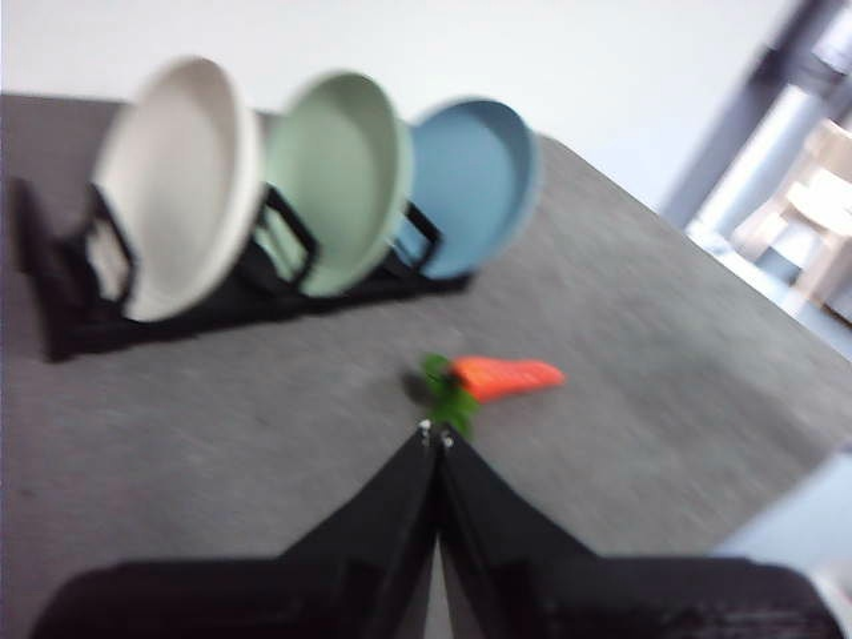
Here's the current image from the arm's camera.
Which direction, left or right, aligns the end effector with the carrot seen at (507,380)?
I'd say right.

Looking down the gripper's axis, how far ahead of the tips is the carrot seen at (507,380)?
Around 0.372 metres forward.

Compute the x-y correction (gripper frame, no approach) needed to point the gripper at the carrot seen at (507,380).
You'd move 0.064 metres right and 0.167 metres down.

